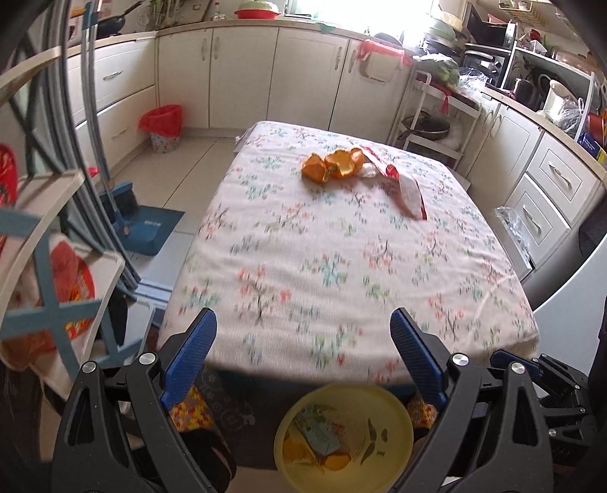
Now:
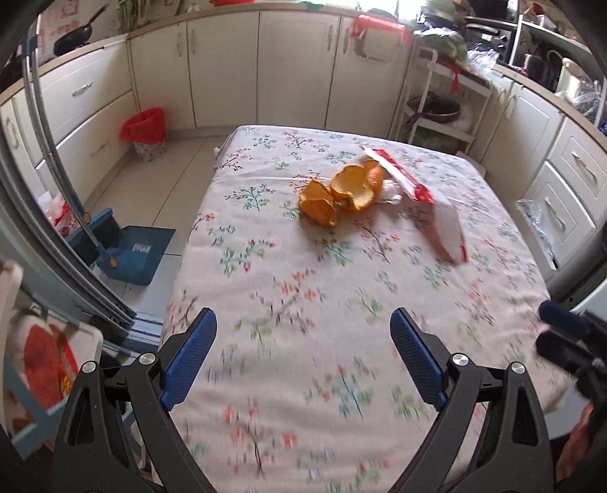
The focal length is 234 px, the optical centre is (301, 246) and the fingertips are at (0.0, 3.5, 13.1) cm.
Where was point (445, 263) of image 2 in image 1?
[407, 217]
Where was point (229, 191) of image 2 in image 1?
[253, 158]
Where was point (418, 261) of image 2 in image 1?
[385, 211]
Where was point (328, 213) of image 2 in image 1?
[322, 173]
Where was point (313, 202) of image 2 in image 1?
[312, 166]
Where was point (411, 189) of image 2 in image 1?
[384, 168]
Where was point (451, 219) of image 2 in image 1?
[413, 189]
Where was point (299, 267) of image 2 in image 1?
[300, 201]
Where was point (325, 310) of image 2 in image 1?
[316, 224]
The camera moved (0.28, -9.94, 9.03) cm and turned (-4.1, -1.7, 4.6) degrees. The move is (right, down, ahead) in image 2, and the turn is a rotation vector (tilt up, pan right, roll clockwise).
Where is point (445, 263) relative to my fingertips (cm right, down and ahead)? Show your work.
Match in image 1: (407, 217)
Lens distortion: too large to triangulate
Depth ≈ 22.6 cm
Right of the camera ≈ 16.1 cm
Down from the camera ≈ 1.9 cm
From the fingertips = (right, down, depth) - fingertips = (16.1, 1.9, 22.6) - (0.0, 3.5, 13.1) = (16.1, -1.6, 9.5) cm
Is that point where the fingertips would close? no
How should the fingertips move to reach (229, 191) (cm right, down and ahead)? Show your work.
Match in image 1: (253, 158)
Lens distortion: too large to triangulate
Depth ≈ 25.9 cm
Right of the camera ≈ -8.4 cm
Down from the camera ≈ -6.4 cm
From the fingertips = (right, down, depth) - fingertips = (-8.4, -6.4, 25.9) - (0.0, 3.5, 13.1) = (-8.4, -9.9, 12.8) cm
Is that point where the fingertips would close? no
